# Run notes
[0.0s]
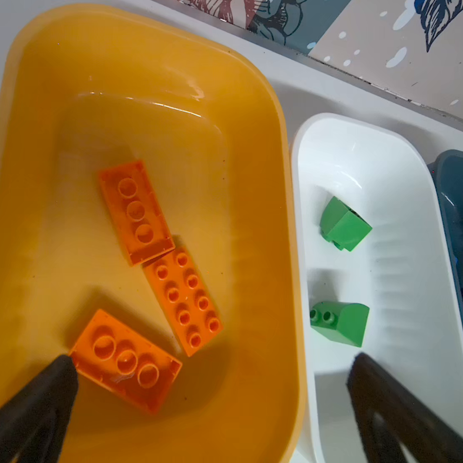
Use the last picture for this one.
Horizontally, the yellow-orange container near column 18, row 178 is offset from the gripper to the left.
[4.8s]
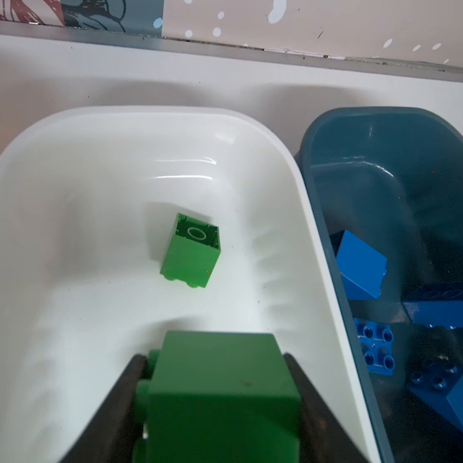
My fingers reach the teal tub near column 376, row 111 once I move 12.5 cm right, 5.1 cm up and 15.2 cm forward.
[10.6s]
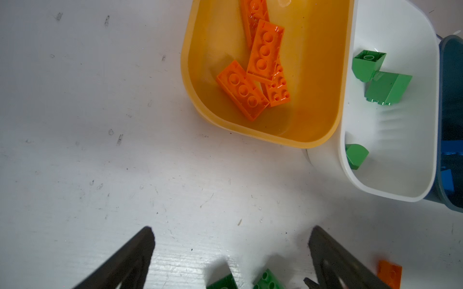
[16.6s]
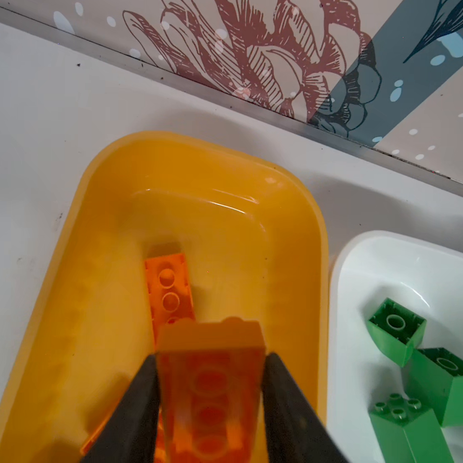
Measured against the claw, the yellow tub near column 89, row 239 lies left.
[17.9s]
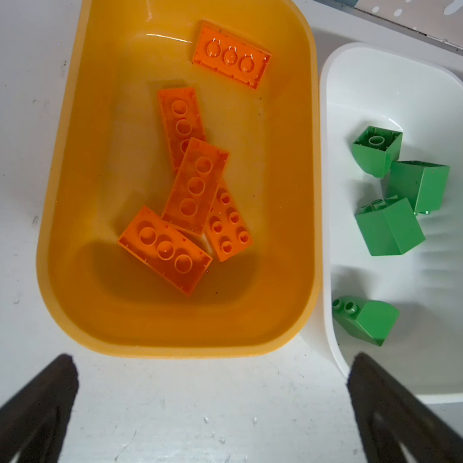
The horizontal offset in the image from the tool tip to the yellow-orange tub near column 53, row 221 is 8.0 cm left.
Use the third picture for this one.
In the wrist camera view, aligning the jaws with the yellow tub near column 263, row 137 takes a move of 2.9 cm right and 2.7 cm up.
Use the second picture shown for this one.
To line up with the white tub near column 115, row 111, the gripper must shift left.
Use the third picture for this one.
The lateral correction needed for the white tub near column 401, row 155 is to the right.
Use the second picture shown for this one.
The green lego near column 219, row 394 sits 2.5 cm from the gripper's fingertips.
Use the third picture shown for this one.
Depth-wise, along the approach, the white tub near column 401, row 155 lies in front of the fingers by 14.0 cm.
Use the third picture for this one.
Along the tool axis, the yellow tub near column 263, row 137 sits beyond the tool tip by 6.4 cm.
